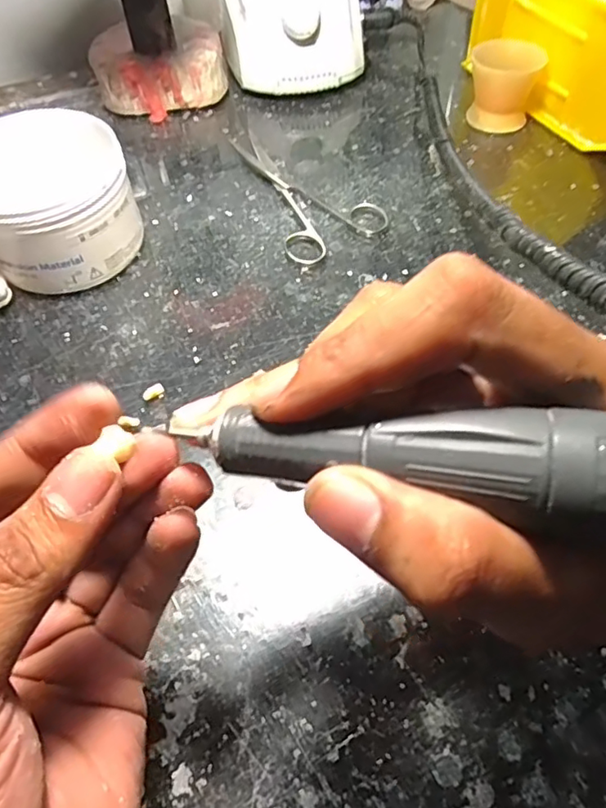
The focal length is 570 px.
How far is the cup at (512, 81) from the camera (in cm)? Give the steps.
Edge pixels: (507, 38), (507, 134)
Actual size parallel to the image plane ≈ 7.1 cm
Size in the image = 134 - 38 = 96 px
Distance from the camera = focal length × actual size / size in the image = 570 × 7.1 / 96 = 42.2 cm
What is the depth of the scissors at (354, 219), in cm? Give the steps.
Edge pixels: (229, 139), (386, 232)
Actual size parallel to the image plane ≈ 12.4 cm
Size in the image = √((386 - 229)² + (232 - 139)²) = 182 px
Distance from the camera = focal length × actual size / size in the image = 570 × 12.4 / 182 = 38.8 cm
